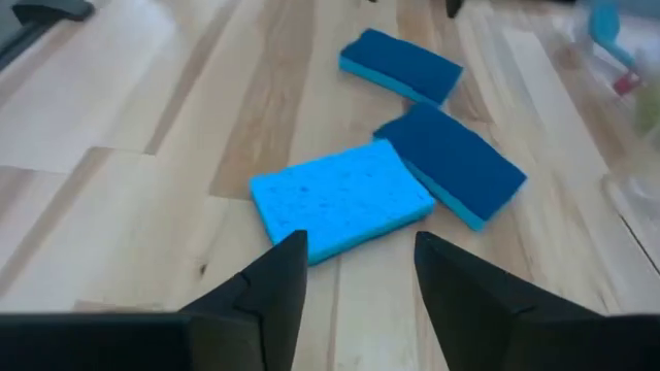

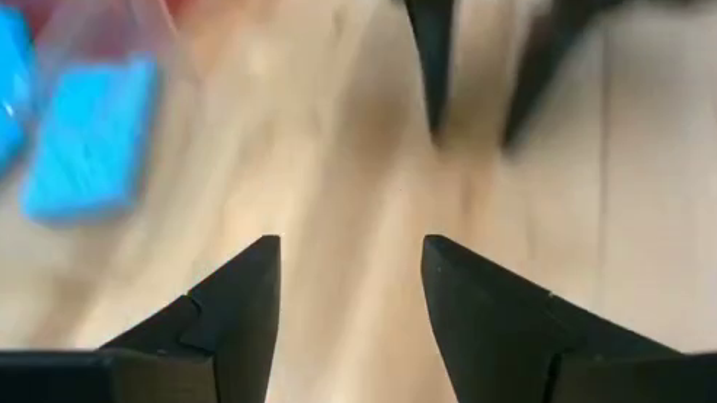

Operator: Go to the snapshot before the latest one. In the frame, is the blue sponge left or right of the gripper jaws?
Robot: Right
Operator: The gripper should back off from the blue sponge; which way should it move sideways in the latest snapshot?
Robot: Right
